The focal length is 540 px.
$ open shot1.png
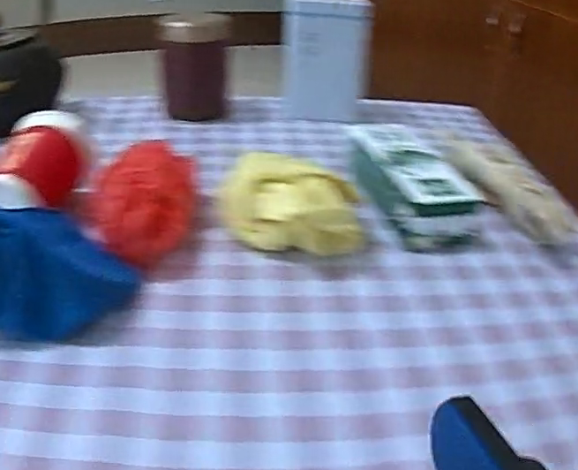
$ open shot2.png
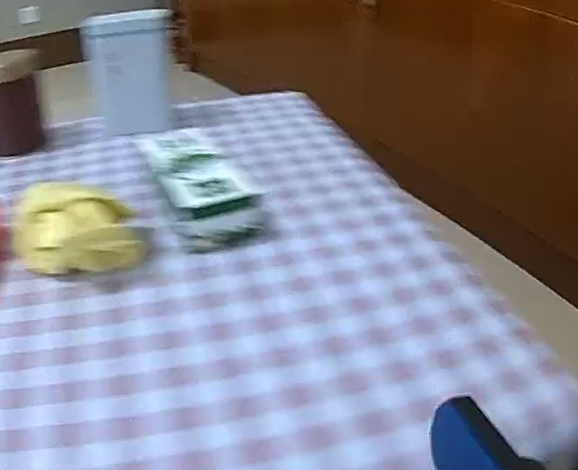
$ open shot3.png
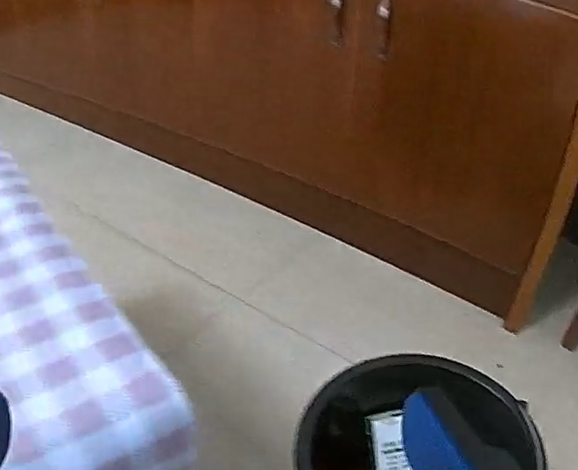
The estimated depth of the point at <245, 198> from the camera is 121.5 centimetres.
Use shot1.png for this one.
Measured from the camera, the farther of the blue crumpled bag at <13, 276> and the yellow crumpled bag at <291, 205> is the yellow crumpled bag.
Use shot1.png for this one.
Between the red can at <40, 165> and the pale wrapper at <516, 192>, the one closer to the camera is the red can.
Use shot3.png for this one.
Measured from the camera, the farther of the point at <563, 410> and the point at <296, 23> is the point at <296, 23>.
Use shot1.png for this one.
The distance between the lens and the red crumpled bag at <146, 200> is 31.1 centimetres.
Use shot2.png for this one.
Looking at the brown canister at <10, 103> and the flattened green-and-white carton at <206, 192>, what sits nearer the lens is the flattened green-and-white carton.
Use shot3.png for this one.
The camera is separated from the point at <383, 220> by 102.2 centimetres.
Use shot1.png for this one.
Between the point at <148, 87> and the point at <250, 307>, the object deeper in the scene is the point at <148, 87>.
